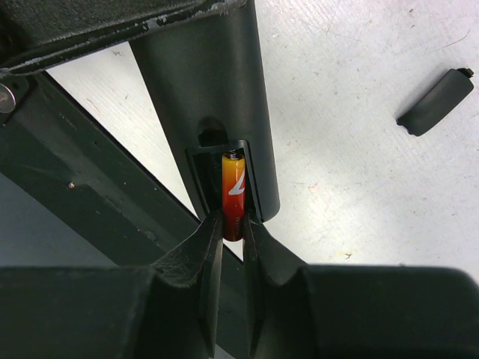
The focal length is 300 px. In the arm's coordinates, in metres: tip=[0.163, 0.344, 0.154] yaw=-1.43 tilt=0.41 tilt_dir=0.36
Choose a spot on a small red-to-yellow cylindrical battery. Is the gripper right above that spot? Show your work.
Small red-to-yellow cylindrical battery: at (233, 161)
Spot straight below the gripper: (232, 215)
Error right in the image ≈ 0.002 m
Error up in the image ≈ 0.033 m
Image right, in the arm's axes = (cos(yaw), sin(yaw)) = (cos(-1.43), sin(-1.43)) = (0.140, -0.990)
Image up, in the arm's axes = (-sin(yaw), cos(yaw)) = (0.990, 0.140)
Move = error right × image right + error up × image up = 0.002 × (0.140, -0.990) + 0.033 × (0.990, 0.140) = (0.033, 0.003) m
Target = tip + move = (0.163, 0.344) + (0.033, 0.003) = (0.196, 0.347) m
Length of the move = √(0.033² + 0.003²) = 0.033 m
Lined up (within 0.02 m)? 0.033 ≥ 0.02, so no
